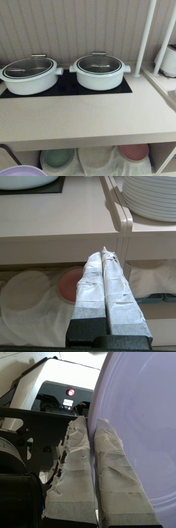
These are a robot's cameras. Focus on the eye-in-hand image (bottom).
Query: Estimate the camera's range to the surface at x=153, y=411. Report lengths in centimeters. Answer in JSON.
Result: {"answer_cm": 18.5}
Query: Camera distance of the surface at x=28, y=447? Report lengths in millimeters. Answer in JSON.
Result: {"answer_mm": 300}
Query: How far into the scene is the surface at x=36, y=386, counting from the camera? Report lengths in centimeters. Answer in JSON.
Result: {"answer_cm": 85.5}
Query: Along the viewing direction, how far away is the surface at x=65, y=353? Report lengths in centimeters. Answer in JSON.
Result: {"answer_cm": 109.6}
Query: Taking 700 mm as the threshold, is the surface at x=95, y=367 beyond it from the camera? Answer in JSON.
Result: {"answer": true}
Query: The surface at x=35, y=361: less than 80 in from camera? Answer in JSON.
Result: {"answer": true}
